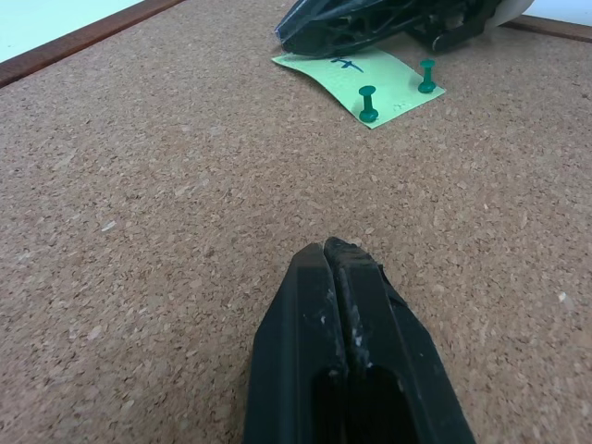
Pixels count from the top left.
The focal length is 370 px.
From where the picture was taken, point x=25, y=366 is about 0.087 m away.
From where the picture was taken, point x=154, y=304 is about 0.098 m away.
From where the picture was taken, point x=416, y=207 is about 0.121 m away.
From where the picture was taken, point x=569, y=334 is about 0.093 m away.
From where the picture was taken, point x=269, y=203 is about 0.122 m away.
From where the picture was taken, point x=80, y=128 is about 0.149 m away.
